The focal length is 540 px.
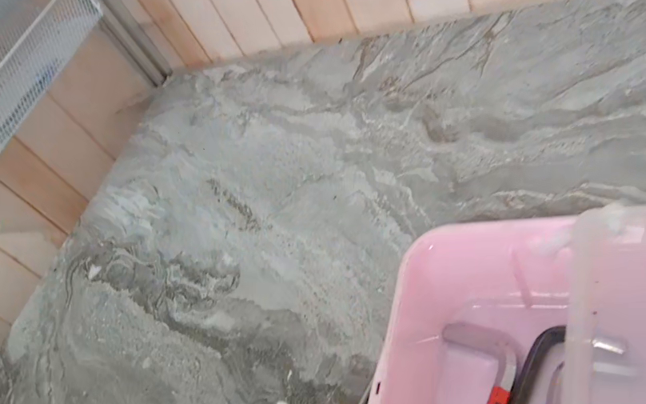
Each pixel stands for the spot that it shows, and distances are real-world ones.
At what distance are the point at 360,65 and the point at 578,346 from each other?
0.417 meters

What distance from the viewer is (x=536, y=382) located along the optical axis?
292mm

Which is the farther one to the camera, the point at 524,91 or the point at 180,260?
the point at 180,260

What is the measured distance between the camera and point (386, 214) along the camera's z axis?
0.436 m

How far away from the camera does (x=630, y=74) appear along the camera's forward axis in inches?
15.90

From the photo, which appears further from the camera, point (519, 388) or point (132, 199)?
point (132, 199)

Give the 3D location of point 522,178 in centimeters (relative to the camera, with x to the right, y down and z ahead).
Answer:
(14.1, -1.3, 39.3)

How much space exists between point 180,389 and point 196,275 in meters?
0.112

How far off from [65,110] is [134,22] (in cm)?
15.4

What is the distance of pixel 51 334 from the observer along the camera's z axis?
1.856 feet

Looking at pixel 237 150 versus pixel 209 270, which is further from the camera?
pixel 237 150

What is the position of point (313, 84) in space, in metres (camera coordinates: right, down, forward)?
(-0.013, -0.113, 0.603)

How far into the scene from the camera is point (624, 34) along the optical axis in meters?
0.430

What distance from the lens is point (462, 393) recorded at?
31.1cm

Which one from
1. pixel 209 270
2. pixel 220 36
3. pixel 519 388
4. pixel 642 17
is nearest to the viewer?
pixel 519 388

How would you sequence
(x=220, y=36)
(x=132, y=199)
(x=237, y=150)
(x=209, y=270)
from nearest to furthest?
(x=209, y=270) → (x=237, y=150) → (x=132, y=199) → (x=220, y=36)

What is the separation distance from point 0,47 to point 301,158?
15.35 inches

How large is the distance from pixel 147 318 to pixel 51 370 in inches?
5.04

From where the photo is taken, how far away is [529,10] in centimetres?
49.8

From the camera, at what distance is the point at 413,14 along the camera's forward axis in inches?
23.92

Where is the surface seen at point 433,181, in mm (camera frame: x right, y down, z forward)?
(86, -12, 432)

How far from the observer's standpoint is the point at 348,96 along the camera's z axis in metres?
0.558

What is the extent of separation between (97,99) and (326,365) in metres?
0.586
